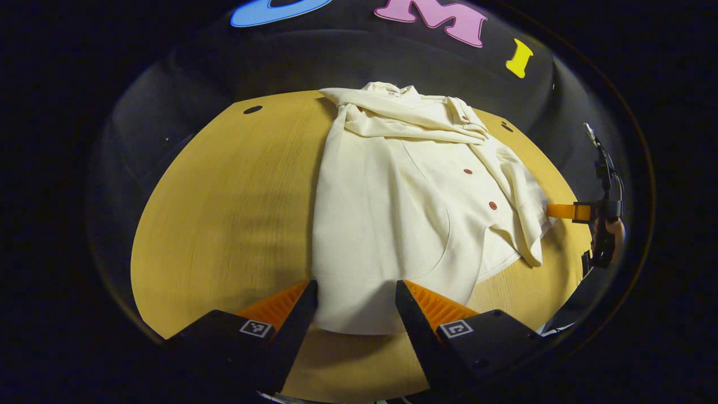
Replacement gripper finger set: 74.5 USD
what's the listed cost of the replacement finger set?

74.5 USD

Under 100 mm from the camera, the plain cream shirt seen at (380,224)? Write 1 for yes and 0 for no.

0

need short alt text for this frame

Cream button-up garment on a wooden table

At what distance from the camera does the spot at (395,280) appear? (Unit: millimeters) Digits only.

149

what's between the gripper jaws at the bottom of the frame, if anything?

part of a cream garment

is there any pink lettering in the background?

Yes, there's a pink letter M on the dark backdrop.

